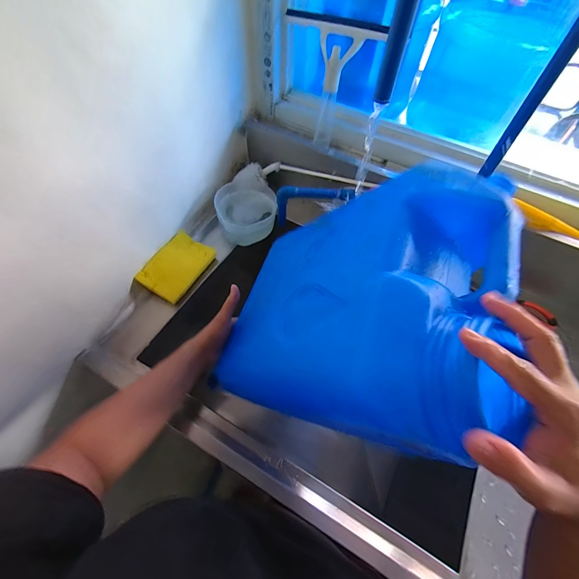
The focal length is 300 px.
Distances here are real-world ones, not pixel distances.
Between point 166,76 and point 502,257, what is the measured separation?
546mm

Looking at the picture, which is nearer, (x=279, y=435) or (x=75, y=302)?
(x=75, y=302)

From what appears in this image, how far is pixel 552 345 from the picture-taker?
23.2 centimetres

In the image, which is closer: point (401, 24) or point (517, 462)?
point (517, 462)

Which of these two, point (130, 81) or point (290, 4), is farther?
point (290, 4)

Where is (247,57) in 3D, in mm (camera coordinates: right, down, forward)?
(-93, -516, 665)

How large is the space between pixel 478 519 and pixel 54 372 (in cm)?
70.9

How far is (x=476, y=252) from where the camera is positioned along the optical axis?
12.54 inches

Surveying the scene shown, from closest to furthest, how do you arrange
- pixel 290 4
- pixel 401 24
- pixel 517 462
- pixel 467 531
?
pixel 517 462, pixel 401 24, pixel 467 531, pixel 290 4

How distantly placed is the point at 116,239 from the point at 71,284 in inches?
4.11

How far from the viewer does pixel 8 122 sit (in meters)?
0.295

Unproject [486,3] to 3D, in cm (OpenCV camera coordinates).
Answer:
(38.7, -56.0, 58.6)

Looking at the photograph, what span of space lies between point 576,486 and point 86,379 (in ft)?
2.167

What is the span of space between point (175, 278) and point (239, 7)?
21.05 inches

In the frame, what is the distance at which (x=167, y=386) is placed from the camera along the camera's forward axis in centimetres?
43.4

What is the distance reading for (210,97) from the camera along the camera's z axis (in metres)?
0.596

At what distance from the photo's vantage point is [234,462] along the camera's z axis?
1.554 ft

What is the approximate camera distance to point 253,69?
68.7cm

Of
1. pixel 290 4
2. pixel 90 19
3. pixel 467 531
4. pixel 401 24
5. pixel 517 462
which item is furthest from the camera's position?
pixel 290 4

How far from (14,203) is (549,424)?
535 millimetres

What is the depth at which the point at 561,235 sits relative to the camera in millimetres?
559

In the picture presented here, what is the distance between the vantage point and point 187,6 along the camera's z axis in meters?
0.468

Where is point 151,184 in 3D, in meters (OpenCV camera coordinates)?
(-0.251, -0.190, 0.541)
